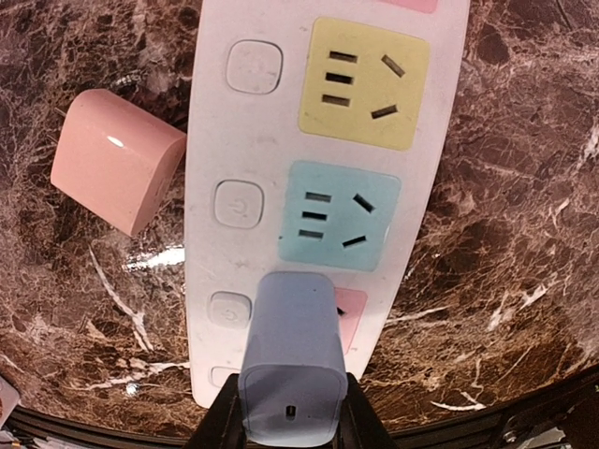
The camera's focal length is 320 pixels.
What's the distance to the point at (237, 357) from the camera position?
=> Approx. 12.5cm
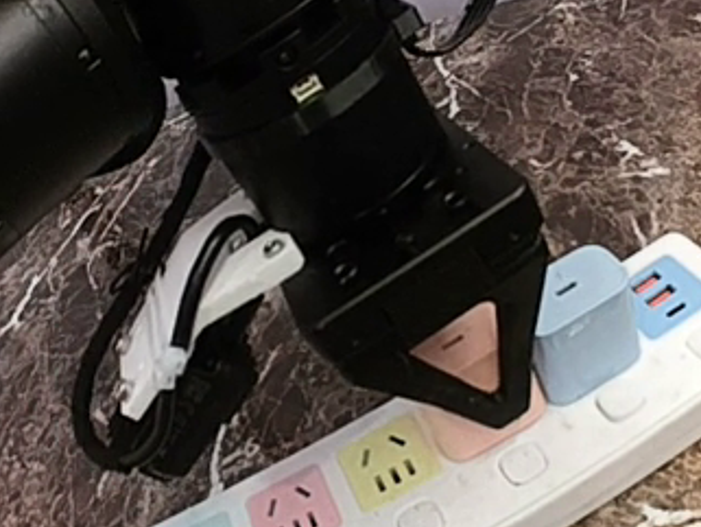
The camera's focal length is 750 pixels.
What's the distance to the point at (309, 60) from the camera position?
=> Approx. 16.6cm
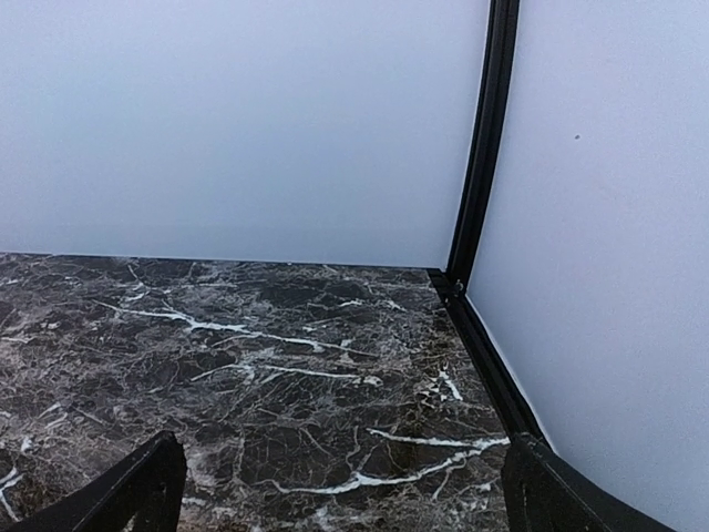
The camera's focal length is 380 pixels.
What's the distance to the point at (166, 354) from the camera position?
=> Approx. 32.6cm
